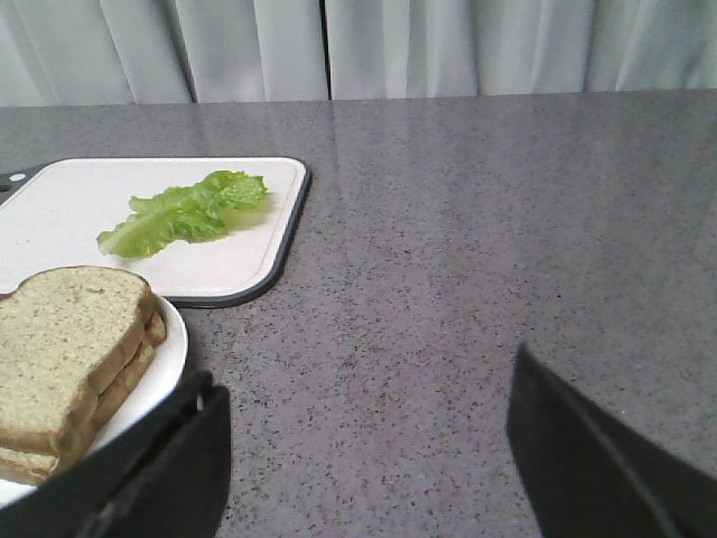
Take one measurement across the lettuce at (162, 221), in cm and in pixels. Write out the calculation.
Physical span ≈ 15.1 cm
Edges: (98, 241), (267, 189)
Span in the image = √((267 - 98)² + (241 - 189)²) = 177 px
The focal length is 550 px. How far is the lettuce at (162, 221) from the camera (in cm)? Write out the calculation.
Distance = focal length · physical span / span in the image = 550 · 15.1 / 177 = 46.9 cm
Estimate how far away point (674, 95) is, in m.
0.704
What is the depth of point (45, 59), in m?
0.763
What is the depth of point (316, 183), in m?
0.578
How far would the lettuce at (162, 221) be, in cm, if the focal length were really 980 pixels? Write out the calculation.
Distance = focal length · physical span / span in the image = 980 · 15.1 / 177 = 83.6 cm
